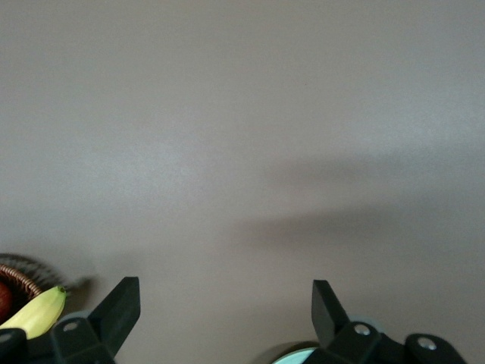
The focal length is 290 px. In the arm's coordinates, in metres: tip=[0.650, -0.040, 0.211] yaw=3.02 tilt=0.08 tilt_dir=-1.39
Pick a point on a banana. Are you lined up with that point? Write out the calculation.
Banana: at (34, 315)
Where the gripper would land: (241, 232)
Offset right in the picture ≈ -0.228 m
Offset up in the picture ≈ -0.080 m
Picture right, in the arm's axes = (cos(yaw), sin(yaw)) = (cos(3.02), sin(3.02)) = (-0.993, 0.121)
Picture up, in the arm's axes = (-sin(yaw), cos(yaw)) = (-0.121, -0.993)
Move = offset right × picture right + offset up × picture up = -0.228 × (-0.993, 0.121) + (-0.080) × (-0.121, -0.993) = (0.236, 0.052) m
Goal = tip + move = (0.650, -0.040) + (0.236, 0.052) = (0.886, 0.012) m
Distance to move = √(0.236² + 0.052²) = 0.242 m
Lined up (within 0.02 m)? 0.242 ≥ 0.02, so no
